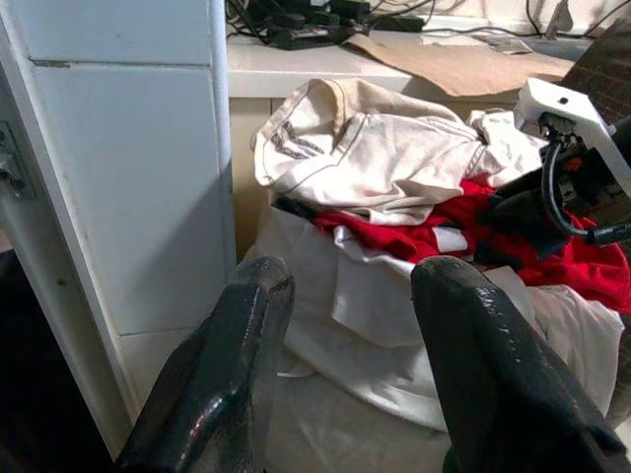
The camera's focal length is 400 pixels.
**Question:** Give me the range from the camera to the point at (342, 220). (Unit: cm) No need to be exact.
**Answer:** Approximately 31 cm

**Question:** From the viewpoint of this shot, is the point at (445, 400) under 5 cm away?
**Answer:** No

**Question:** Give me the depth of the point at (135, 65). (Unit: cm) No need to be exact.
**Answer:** Approximately 29 cm

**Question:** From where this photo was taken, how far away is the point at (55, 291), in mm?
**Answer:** Approximately 377 mm

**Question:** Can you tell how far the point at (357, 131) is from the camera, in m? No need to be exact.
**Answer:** Approximately 0.39 m

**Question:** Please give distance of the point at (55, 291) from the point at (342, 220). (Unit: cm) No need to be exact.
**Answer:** Approximately 28 cm

